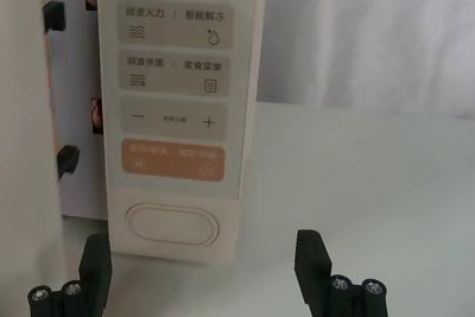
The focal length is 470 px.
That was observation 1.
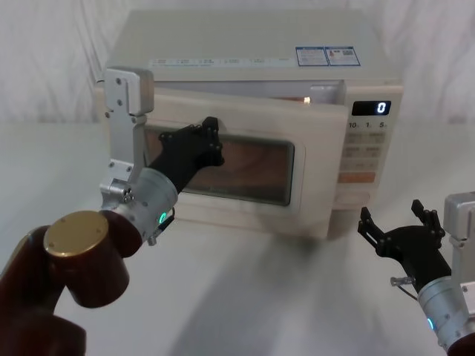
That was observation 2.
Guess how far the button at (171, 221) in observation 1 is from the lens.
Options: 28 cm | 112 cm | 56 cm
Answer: 28 cm
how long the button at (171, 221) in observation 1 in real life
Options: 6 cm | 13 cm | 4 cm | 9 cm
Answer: 6 cm
